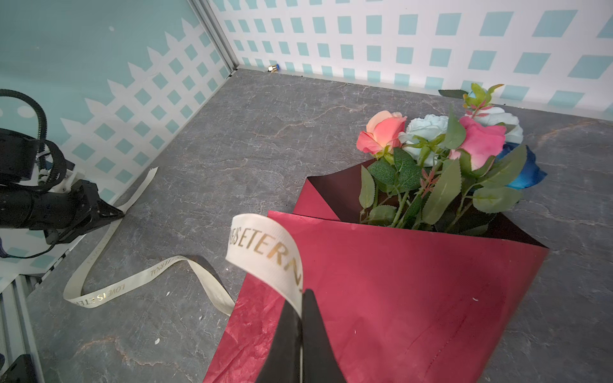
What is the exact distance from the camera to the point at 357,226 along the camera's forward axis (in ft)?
0.839

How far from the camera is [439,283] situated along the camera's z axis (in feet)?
0.629

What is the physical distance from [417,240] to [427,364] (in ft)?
0.309

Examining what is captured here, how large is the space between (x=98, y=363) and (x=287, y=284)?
44.4 centimetres

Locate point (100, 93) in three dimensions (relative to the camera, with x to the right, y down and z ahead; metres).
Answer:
(-0.461, -0.194, 0.493)

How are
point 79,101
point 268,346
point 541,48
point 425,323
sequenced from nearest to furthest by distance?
1. point 425,323
2. point 268,346
3. point 541,48
4. point 79,101

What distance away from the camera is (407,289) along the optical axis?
0.658 ft

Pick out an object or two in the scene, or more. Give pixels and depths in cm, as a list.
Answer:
- red wrapping paper [414, 298]: 19.5 cm

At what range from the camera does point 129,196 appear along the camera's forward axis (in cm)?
50.5

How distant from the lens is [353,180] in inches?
13.80

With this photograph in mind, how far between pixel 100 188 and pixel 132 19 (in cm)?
39.2

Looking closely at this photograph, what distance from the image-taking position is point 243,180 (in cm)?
42.3

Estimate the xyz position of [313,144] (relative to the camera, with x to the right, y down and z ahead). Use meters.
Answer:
(0.023, -0.071, 0.416)

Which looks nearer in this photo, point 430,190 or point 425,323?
point 425,323

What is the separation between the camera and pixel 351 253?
24.3cm

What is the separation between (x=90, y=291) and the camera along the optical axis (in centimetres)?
39.7

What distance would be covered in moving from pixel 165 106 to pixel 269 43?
0.336 metres

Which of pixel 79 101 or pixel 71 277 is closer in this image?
pixel 71 277
